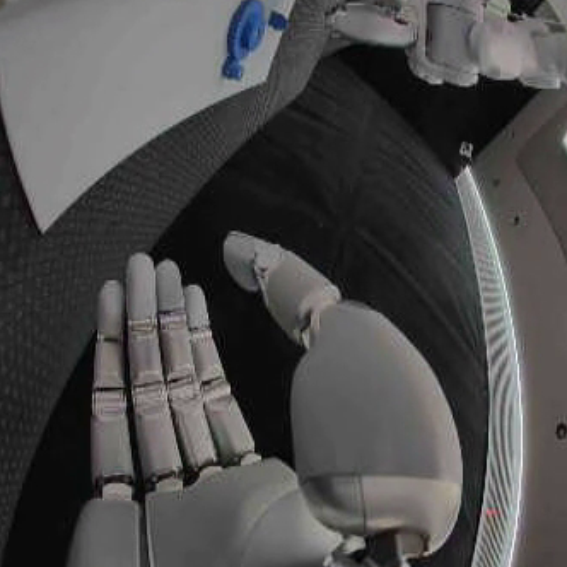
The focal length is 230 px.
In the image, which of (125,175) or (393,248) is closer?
(125,175)

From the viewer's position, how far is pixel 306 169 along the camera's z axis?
4.110 ft

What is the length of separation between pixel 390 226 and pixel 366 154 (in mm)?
534

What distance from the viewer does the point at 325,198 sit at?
119.1cm

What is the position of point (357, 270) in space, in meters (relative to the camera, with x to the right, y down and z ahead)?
(0.343, -0.053, 1.048)

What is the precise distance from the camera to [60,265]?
0.411 feet

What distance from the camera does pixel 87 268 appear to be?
0.16 meters

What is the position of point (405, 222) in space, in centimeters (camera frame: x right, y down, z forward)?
(75.2, -31.7, 132.7)

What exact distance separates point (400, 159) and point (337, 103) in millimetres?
634

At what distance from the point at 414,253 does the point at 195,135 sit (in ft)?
4.24

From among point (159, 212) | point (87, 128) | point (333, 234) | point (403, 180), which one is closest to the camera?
point (87, 128)

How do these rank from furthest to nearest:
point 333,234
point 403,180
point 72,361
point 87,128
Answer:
point 403,180 > point 333,234 > point 72,361 > point 87,128

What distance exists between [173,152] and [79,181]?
129mm

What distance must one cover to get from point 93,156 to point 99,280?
11.2 centimetres

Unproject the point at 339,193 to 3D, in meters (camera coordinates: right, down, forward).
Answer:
(0.307, -0.400, 1.243)

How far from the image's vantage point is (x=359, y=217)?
47.54 inches

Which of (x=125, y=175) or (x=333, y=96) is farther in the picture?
(x=333, y=96)

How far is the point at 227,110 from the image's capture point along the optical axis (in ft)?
1.00

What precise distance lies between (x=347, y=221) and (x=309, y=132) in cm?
62.6

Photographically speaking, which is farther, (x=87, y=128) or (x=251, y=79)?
(x=251, y=79)

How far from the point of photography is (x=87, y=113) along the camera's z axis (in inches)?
3.88

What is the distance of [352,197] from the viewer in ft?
4.15

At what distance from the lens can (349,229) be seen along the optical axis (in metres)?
1.15
